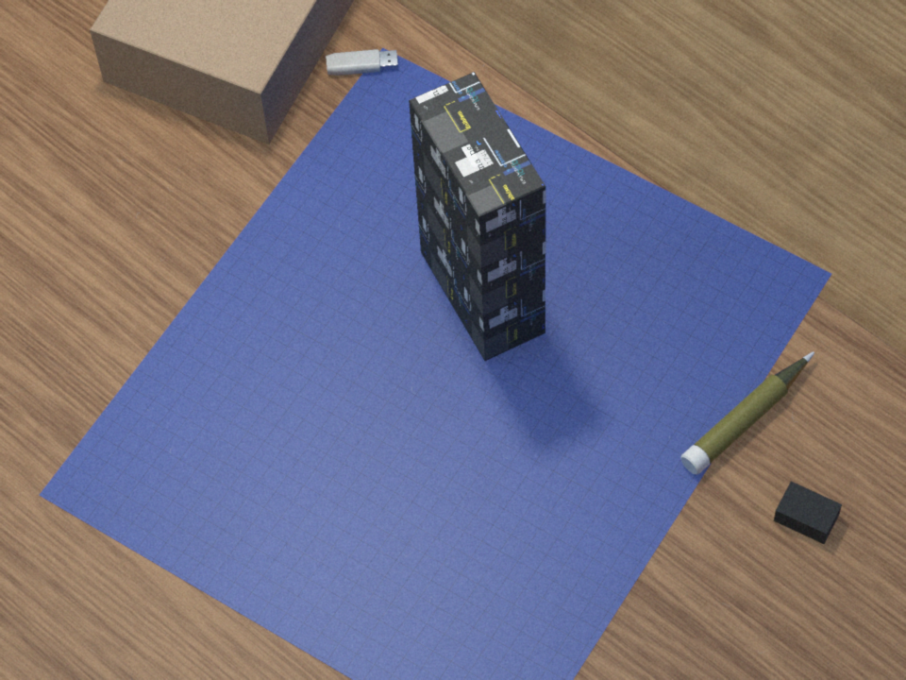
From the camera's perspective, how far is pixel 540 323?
160.0 cm

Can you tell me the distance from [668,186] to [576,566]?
0.915 m

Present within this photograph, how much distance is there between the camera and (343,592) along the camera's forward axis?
1.534 m

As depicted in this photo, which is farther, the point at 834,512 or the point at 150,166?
the point at 150,166

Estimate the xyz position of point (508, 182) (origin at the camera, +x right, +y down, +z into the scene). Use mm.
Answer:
(32, -91, 1462)

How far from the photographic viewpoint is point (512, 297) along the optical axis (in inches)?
61.20

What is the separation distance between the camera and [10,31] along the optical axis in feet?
5.719

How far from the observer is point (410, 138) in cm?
169.1

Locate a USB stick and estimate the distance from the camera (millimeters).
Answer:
(360, 61), 1710 millimeters

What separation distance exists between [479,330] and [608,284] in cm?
10.2

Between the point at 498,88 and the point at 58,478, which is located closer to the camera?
the point at 58,478

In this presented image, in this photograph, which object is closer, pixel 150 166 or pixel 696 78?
pixel 150 166

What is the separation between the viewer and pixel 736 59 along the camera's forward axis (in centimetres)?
246.6

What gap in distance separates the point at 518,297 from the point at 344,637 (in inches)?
9.18

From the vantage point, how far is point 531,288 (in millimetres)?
1556

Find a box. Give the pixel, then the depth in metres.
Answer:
(479, 214), 1.453 metres

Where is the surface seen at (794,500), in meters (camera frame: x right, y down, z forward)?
(0.207, 0.097, 1.538)

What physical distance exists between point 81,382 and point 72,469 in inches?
2.42

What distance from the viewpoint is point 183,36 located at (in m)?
1.662
